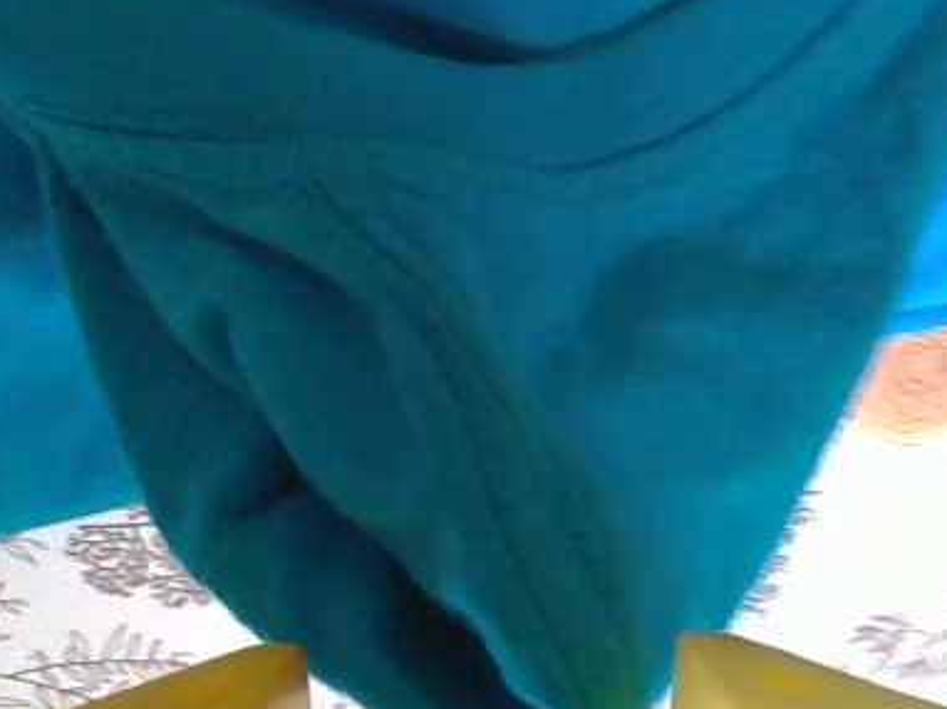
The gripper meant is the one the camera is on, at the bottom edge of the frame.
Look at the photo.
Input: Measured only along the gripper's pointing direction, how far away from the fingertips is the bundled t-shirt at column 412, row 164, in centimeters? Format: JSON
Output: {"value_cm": 4.4}
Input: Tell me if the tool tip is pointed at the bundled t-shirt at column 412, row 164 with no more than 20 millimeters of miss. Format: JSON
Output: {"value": false}
